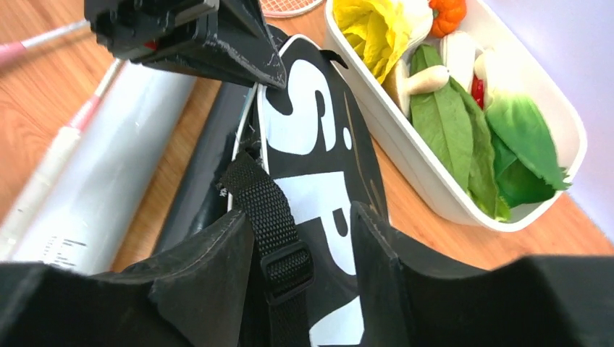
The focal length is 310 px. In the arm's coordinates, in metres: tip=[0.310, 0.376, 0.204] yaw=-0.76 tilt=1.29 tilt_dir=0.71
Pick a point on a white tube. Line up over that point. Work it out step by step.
White tube: at (75, 234)
Spot straight below the gripper: (291, 209)
Offset right in the picture ≈ -0.128 m
Offset up in the picture ≈ 0.004 m
Picture right, in the arm's axes = (cos(yaw), sin(yaw)) = (cos(-0.76), sin(-0.76)) = (0.725, -0.689)
Picture up, in the arm's axes = (-sin(yaw), cos(yaw)) = (0.689, 0.725)
Move = offset right · picture right + offset up · picture up = -0.128 · (0.725, -0.689) + 0.004 · (0.689, 0.725) = (-0.090, 0.091) m
New position = tip + move = (0.310, 0.376) + (-0.090, 0.091) = (0.220, 0.467) m
Distance to move = √((-0.090)² + 0.091²) = 0.128 m
Lined up before moving (within 0.02 m)? 0.128 ≥ 0.02, so no
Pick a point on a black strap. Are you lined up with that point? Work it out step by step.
Black strap: at (287, 262)
Spot straight below the gripper: (291, 209)
Offset right in the picture ≈ -0.001 m
Offset up in the picture ≈ -0.024 m
Picture right, in the arm's axes = (cos(yaw), sin(yaw)) = (cos(-0.76), sin(-0.76)) = (0.725, -0.689)
Picture up, in the arm's axes = (-sin(yaw), cos(yaw)) = (0.689, 0.725)
Move = offset right · picture right + offset up · picture up = -0.001 · (0.725, -0.689) + (-0.024) · (0.689, 0.725) = (-0.017, -0.017) m
New position = tip + move = (0.310, 0.376) + (-0.017, -0.017) = (0.293, 0.359) m
Distance to move = √((-0.017)² + (-0.017)²) = 0.024 m
Lined up (within 0.02 m)? 0.024 ≥ 0.02, so no
